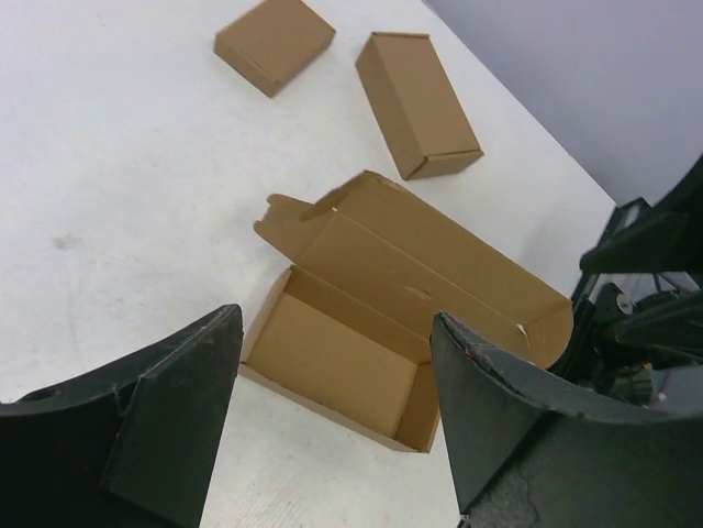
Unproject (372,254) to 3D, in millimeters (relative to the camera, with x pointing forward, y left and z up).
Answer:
(321, -18, 11)

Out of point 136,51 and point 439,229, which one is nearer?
point 439,229

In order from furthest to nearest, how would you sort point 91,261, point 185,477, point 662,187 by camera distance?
point 662,187 > point 91,261 > point 185,477

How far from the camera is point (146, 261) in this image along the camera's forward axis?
0.383 m

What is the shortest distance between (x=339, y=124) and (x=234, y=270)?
22.9 cm

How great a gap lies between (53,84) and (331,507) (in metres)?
0.464

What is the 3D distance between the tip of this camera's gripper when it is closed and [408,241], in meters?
0.162

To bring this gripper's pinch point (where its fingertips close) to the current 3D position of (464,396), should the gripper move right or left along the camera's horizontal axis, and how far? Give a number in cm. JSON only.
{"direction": "right", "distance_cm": 3.2}

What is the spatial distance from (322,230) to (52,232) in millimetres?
234

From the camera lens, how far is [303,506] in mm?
366

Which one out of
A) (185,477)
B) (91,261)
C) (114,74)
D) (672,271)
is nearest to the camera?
(185,477)

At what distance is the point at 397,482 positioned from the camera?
0.405 metres

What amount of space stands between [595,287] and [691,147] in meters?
0.262

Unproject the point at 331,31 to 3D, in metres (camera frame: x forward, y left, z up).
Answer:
(0.532, 0.022, 0.294)

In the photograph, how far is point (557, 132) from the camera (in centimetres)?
74.0

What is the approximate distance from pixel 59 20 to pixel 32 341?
32.0cm

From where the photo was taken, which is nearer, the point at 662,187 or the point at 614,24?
the point at 614,24

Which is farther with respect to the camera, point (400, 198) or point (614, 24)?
point (614, 24)

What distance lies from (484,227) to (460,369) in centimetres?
48.5

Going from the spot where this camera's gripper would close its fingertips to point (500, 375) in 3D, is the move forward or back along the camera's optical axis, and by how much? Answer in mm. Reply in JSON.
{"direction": "back", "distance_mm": 62}

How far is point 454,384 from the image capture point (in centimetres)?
11.2

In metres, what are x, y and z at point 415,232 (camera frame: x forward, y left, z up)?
(0.293, -0.045, 0.025)

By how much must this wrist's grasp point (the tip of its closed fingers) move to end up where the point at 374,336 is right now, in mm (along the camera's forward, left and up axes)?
(284, -30, -50)

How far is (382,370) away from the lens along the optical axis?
437 millimetres

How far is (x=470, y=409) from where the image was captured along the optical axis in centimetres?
9.7

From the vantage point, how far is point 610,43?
61.5 centimetres

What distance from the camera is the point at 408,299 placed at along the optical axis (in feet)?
1.163
